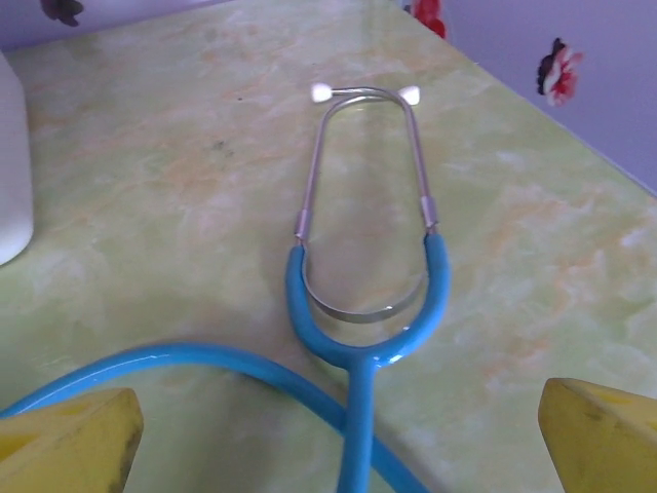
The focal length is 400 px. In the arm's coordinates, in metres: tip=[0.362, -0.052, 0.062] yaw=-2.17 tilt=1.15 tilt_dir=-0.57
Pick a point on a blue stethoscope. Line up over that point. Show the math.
Blue stethoscope: at (359, 395)
Going straight down, the gripper lands at: (347, 446)
Offset right in the picture ≈ 0.005 m
Offset up in the picture ≈ 0.016 m
Picture right, in the arm's axes = (cos(yaw), sin(yaw)) = (cos(-2.17), sin(-2.17)) = (-0.564, -0.826)
Picture up, in the arm's axes = (-sin(yaw), cos(yaw)) = (0.826, -0.564)
Move = offset right × picture right + offset up × picture up = 0.005 × (-0.564, -0.826) + 0.016 × (0.826, -0.564) = (0.010, -0.013) m
New position = tip + move = (0.362, -0.052) + (0.010, -0.013) = (0.372, -0.065) m
Distance to move = √(0.010² + (-0.013)²) = 0.016 m
Already lined up (within 0.02 m)? 0.016 < 0.02, so yes
